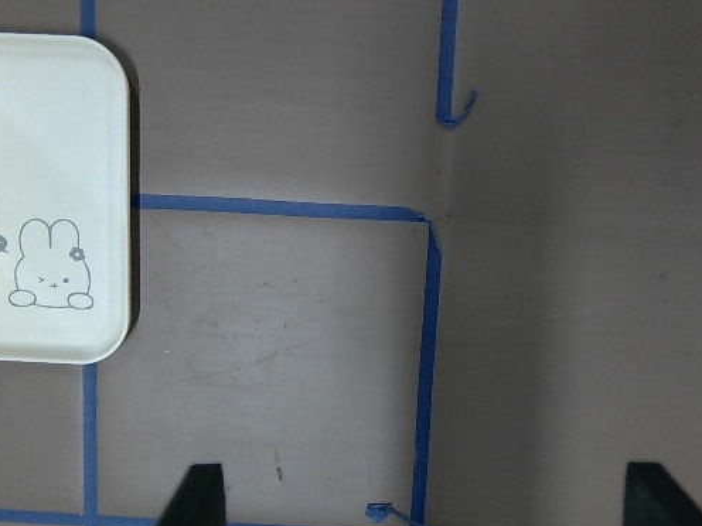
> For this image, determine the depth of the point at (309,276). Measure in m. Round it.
~0.46 meters
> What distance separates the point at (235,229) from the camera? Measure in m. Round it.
~0.46 meters
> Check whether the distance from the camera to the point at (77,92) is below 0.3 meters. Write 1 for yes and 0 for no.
0
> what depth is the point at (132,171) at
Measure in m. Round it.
~0.45 meters
